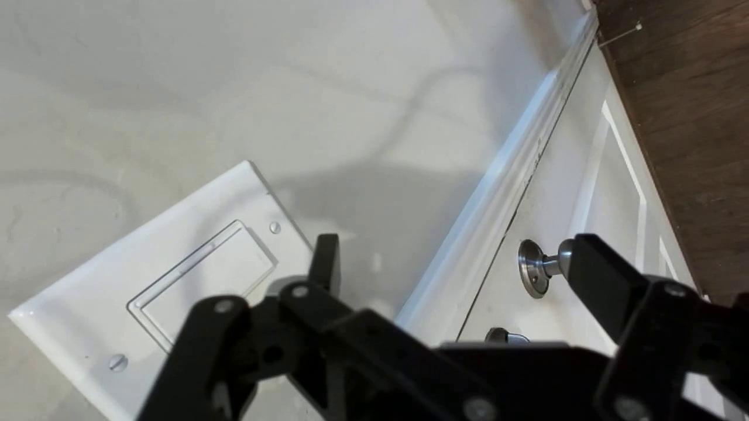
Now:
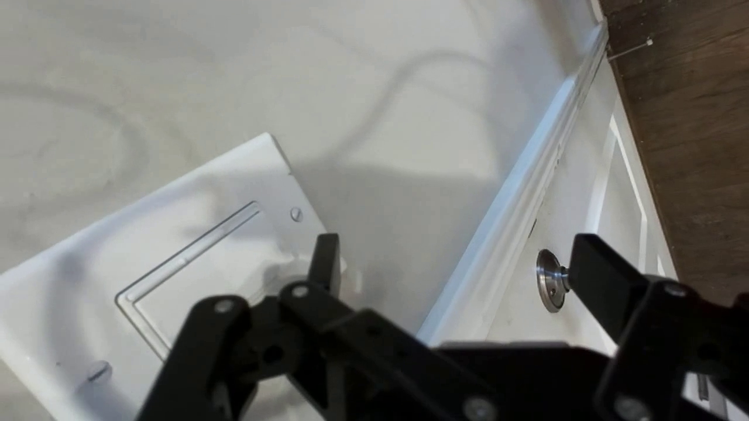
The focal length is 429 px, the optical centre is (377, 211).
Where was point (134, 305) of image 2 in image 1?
[142, 310]
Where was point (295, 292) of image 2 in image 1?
on the gripper
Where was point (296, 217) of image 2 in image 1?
[274, 230]
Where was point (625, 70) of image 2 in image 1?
[617, 55]
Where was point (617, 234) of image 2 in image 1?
[611, 220]
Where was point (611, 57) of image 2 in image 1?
[601, 44]
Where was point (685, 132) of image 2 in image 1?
[682, 113]
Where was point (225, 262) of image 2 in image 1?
[214, 272]
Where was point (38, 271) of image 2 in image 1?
[67, 288]
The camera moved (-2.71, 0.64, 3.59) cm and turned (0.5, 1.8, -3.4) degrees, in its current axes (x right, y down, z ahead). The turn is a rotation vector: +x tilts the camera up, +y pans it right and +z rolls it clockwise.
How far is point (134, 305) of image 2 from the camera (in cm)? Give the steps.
Match in image 1: (142, 310)
Lens distortion: small
With the camera's turn undone = (142, 310) rotated by (-0.5, -1.8, 3.4) degrees = (118, 301)
Parallax in x = 118 - 134 = -16 px
Pixels from centre = 118 - 377 = -259 px
Depth = (focal length * move right - pixels from centre * move ahead) / parallax = (429 * (-2.71) - (-259) * 3.59) / (-16) = (-1162.59 - (-929.81)) / (-16) = -232.78 / (-16) = 14.5 cm
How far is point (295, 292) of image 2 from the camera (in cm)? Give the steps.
Match in image 1: it moves with the camera, so can't triangulate
Estimated depth ~ 11.3 cm
